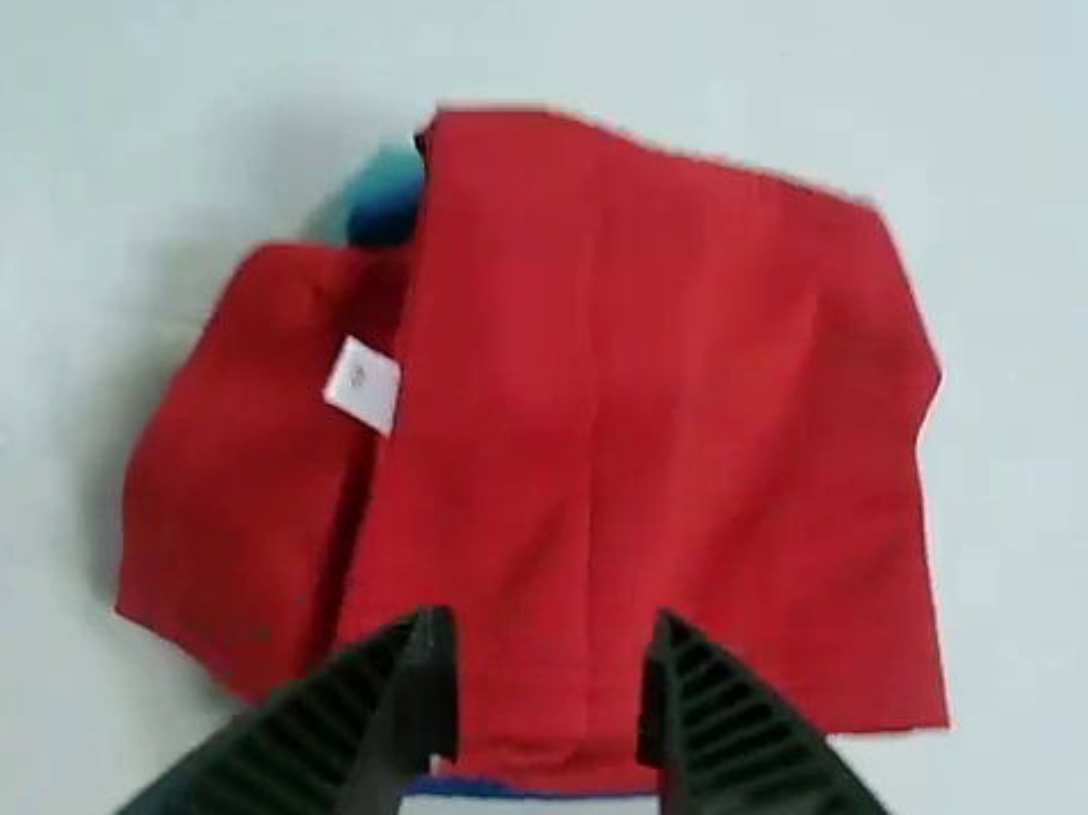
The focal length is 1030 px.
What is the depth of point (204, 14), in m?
0.29
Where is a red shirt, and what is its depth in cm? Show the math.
Pixel: (648, 405)
Edges: (135, 452), (915, 452)
Size in the image = 915 - 135 = 780 px
Real size: about 18.4 cm
Distance from the camera = focal length * real size / size in the image = 1030 * 18.4 / 780 = 24.3 cm
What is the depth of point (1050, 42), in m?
0.38
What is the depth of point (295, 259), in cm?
24.0
